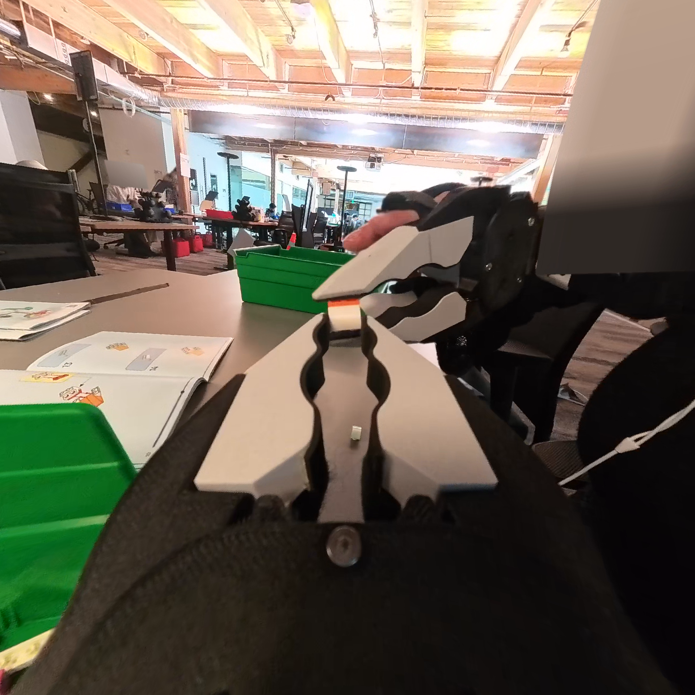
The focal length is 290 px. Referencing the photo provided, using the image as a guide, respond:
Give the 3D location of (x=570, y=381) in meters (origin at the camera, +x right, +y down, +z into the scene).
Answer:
(1.656, 0.251, 2.167)

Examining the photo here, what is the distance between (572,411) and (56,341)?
90.87 inches

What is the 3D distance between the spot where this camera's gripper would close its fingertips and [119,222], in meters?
3.15

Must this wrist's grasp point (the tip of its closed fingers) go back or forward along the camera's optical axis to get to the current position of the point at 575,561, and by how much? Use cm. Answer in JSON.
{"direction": "back", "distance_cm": 10.0}

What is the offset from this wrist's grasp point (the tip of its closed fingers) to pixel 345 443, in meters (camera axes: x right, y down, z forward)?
(-0.002, 0.099, 0.104)

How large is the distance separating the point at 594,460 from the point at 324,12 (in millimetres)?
5395

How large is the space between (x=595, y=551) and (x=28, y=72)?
8.40 meters

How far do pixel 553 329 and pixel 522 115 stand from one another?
224.63 inches

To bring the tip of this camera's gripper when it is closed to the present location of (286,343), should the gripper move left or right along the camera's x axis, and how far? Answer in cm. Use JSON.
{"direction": "left", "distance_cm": 2.3}

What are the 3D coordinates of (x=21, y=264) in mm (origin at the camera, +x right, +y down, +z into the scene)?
(-1760, -447, 1576)

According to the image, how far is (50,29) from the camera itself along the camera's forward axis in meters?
4.24

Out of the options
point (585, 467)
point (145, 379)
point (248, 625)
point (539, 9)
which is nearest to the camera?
point (248, 625)

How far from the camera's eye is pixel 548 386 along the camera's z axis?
2.320ft

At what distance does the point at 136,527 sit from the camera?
5.6 cm

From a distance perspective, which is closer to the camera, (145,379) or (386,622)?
(386,622)

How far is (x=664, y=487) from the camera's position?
0.18 metres

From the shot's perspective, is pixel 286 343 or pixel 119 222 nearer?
pixel 286 343

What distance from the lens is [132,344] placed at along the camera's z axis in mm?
375

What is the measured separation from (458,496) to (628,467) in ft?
0.77

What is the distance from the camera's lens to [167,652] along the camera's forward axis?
0.04 m

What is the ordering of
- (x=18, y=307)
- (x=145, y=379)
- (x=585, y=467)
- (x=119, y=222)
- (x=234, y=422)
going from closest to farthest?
(x=234, y=422)
(x=585, y=467)
(x=145, y=379)
(x=18, y=307)
(x=119, y=222)

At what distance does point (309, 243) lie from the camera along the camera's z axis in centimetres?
235.2

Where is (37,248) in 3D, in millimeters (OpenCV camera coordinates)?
(-1731, -553, 1628)

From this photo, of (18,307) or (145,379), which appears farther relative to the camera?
(18,307)

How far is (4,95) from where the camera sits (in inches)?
191.00

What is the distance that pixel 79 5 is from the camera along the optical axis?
13.677 feet

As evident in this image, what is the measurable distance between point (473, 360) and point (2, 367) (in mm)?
486
